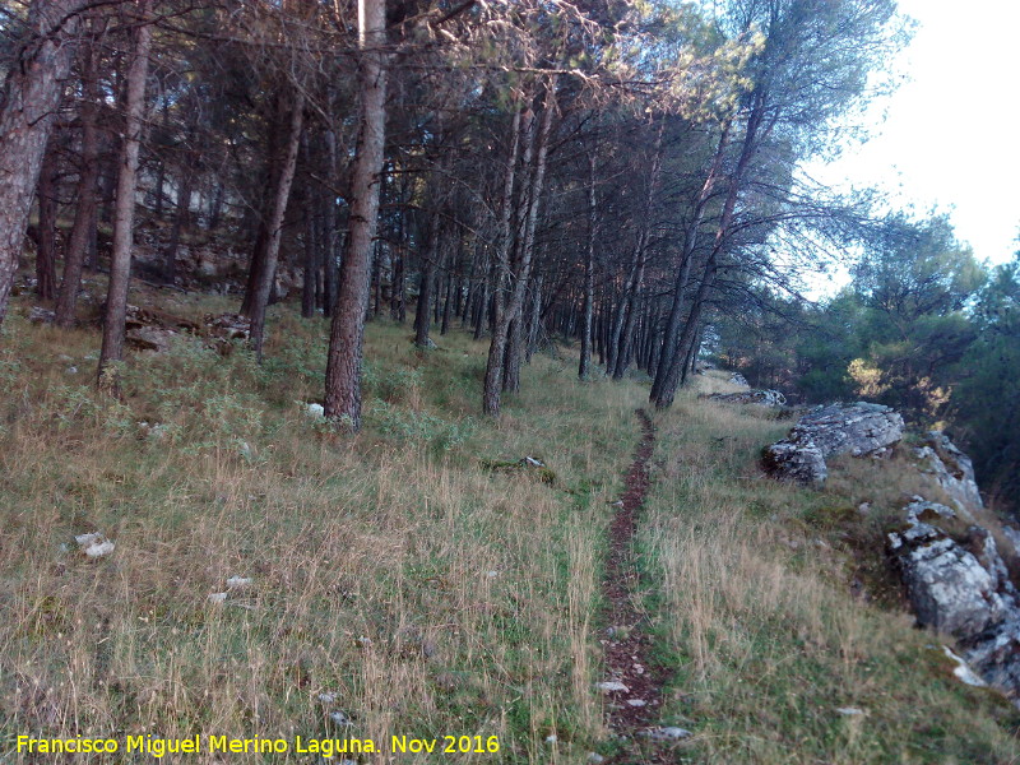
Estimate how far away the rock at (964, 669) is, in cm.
351.5
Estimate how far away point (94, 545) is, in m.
4.172
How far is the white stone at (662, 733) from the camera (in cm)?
293.0
